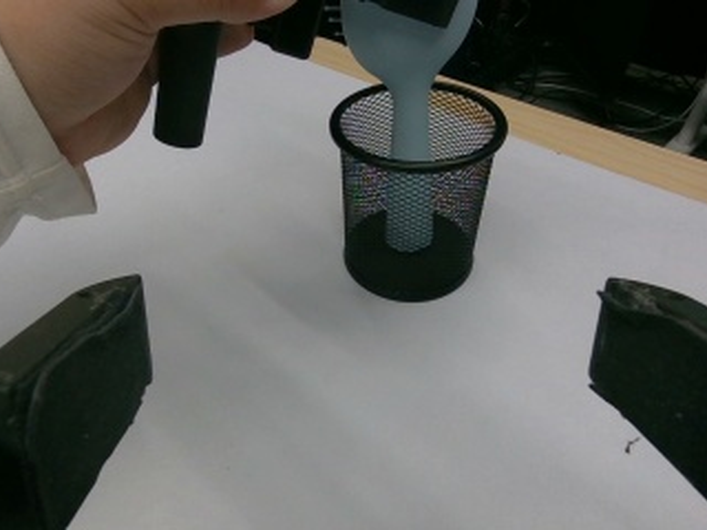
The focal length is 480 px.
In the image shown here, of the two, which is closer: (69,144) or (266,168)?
(69,144)

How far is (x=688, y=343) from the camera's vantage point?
0.072 meters

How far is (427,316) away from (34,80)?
21.8 centimetres

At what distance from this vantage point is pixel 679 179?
15.87 inches

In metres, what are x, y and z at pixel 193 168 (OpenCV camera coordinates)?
(-0.134, -0.081, 0.395)

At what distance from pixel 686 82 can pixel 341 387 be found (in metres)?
1.960

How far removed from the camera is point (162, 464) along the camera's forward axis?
223 mm

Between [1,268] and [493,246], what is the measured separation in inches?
13.23

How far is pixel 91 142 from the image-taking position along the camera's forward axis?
0.186 meters

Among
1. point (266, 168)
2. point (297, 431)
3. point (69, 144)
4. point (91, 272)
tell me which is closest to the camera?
point (69, 144)

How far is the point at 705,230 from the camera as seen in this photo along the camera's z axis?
32.8cm

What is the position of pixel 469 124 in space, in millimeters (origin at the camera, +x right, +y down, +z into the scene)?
(63, -77, 266)

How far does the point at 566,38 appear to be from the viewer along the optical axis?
1673 mm

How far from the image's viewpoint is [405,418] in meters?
0.239

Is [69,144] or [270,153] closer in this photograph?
[69,144]

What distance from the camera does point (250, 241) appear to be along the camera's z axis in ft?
1.087

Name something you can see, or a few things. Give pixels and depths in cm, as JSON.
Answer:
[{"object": "cup", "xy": [412, 208], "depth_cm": 23.9}, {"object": "handle", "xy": [409, 122], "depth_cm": 24.7}]

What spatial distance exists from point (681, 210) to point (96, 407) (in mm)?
386
